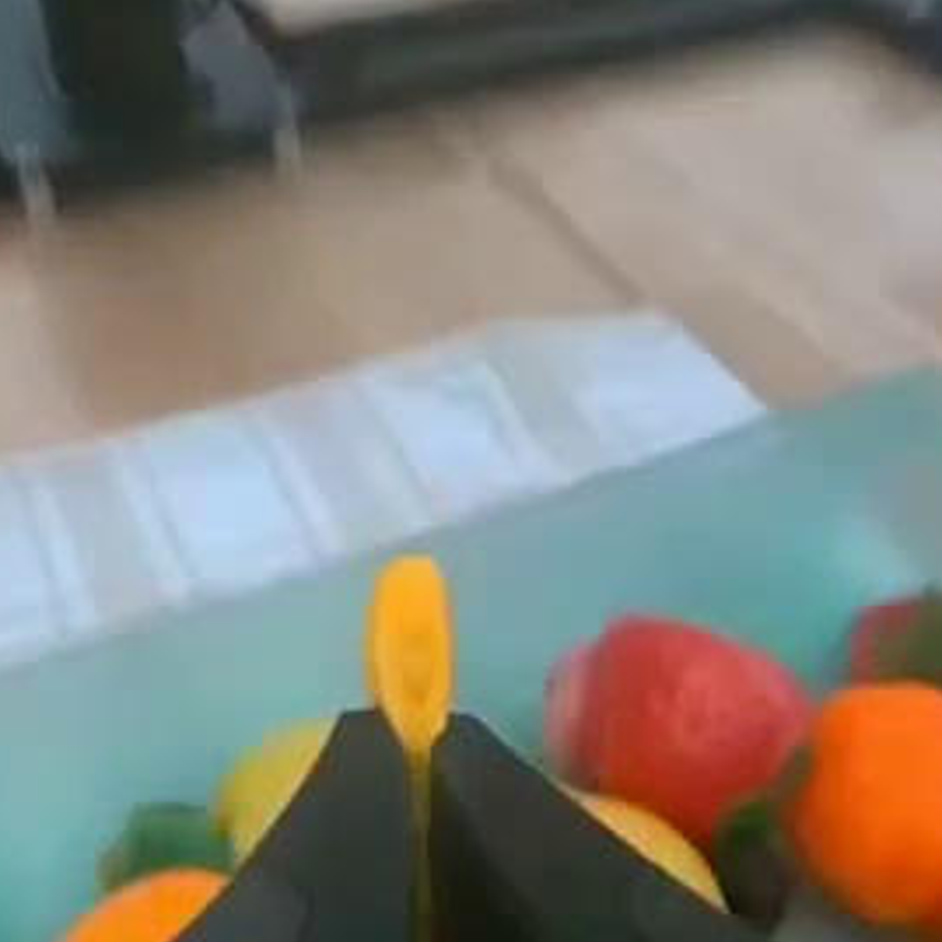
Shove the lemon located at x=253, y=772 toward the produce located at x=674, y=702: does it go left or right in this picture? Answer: right
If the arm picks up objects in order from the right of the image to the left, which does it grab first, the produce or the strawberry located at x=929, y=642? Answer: the strawberry
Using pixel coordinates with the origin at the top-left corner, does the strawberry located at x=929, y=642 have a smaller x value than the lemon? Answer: no
